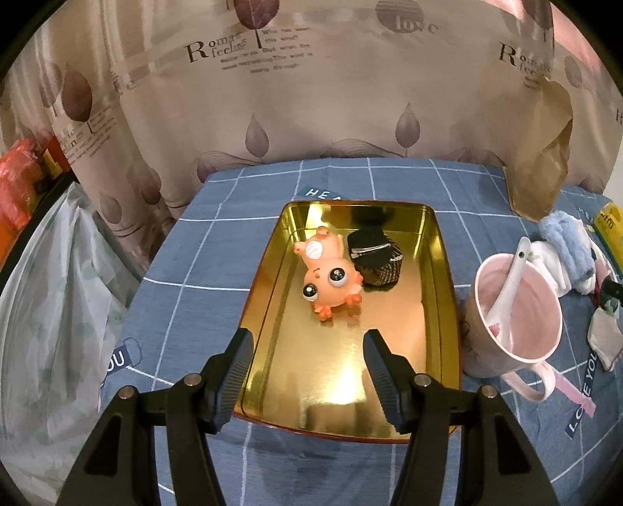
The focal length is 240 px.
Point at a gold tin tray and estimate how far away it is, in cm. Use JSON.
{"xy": [308, 382], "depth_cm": 19.5}
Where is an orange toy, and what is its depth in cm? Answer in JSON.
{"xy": [331, 280], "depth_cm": 20.4}
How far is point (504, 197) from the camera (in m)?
0.300
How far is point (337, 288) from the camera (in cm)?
20.6
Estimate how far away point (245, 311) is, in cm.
19.4
